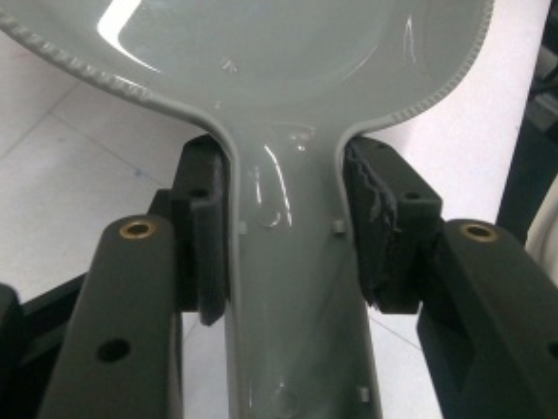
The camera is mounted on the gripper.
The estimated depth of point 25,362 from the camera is 6.0 centimetres.
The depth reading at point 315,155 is 10.2 centimetres.
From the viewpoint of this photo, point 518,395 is 5.3 centimetres away.
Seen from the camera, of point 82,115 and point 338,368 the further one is point 82,115.
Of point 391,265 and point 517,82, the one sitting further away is point 517,82.
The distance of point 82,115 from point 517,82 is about 25.2 centimetres.
